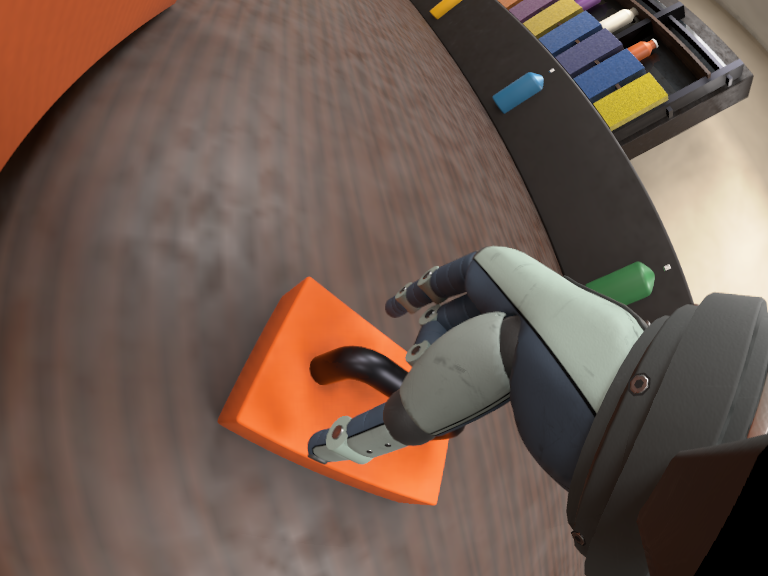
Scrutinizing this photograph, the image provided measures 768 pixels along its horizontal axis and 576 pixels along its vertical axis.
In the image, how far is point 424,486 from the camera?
17.9cm

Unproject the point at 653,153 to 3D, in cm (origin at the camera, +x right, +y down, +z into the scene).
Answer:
(204.4, -102.0, 177.6)

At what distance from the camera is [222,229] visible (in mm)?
190

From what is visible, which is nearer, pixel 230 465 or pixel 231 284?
pixel 230 465

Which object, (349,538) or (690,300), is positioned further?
(690,300)

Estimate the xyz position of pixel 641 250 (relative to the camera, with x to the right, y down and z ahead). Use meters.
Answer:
(0.646, -0.094, 0.652)

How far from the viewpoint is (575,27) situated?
1.377 m

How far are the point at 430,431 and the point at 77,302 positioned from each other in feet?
0.555

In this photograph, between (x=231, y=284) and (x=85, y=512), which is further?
(x=231, y=284)

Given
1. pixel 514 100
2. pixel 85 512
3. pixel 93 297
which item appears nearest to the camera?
pixel 85 512

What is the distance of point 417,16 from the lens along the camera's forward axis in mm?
1127

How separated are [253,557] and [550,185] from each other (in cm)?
99.8

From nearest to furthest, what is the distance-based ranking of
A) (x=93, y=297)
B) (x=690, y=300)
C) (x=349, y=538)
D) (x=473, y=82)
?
(x=93, y=297) → (x=349, y=538) → (x=690, y=300) → (x=473, y=82)

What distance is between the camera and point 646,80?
1128 mm

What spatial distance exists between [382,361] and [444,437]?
0.240 feet

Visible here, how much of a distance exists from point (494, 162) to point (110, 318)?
80.1 centimetres

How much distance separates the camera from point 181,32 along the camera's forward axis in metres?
0.210

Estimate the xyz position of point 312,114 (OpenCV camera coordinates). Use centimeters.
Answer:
(-7.3, -17.7, 30.0)

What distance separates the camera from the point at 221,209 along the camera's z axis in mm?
194

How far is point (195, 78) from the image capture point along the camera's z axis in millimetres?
209

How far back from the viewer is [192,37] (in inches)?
8.59

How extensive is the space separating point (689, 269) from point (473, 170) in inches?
87.28

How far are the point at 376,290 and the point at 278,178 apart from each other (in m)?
0.119
